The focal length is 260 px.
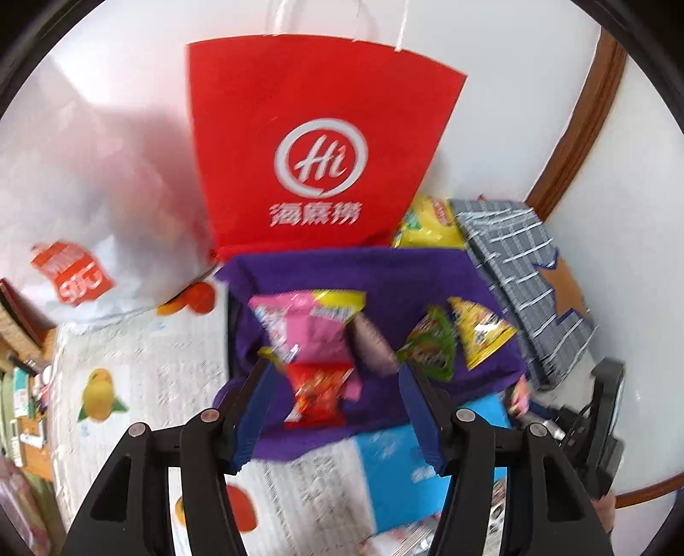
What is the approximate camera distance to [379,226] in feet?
1.000

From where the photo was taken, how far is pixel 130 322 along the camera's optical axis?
0.247m

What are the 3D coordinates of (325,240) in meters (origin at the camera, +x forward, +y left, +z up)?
(0.305, 0.015, 0.067)

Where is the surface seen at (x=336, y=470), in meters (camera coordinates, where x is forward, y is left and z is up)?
(0.207, 0.001, -0.161)

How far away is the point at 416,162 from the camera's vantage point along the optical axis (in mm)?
234

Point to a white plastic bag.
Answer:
(77, 193)

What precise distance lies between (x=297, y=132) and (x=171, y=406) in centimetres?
28.3

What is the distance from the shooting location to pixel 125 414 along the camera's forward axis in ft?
0.623

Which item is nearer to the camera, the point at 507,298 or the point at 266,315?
the point at 266,315

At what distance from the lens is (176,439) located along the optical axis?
2.54 inches

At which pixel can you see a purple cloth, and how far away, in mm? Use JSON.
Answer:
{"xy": [325, 274], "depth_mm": 324}

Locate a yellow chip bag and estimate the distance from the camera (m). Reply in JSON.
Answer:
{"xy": [427, 226], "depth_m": 0.366}

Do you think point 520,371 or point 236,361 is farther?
point 520,371

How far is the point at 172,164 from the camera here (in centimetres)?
24.9

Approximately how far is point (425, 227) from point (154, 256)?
352 mm

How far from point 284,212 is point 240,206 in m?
0.047

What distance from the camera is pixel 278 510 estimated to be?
176mm

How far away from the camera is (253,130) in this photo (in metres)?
0.174

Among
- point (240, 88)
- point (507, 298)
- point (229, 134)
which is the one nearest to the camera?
point (240, 88)

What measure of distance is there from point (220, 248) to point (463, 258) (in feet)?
1.075

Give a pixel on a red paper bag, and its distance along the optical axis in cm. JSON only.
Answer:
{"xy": [321, 149], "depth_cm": 20.7}
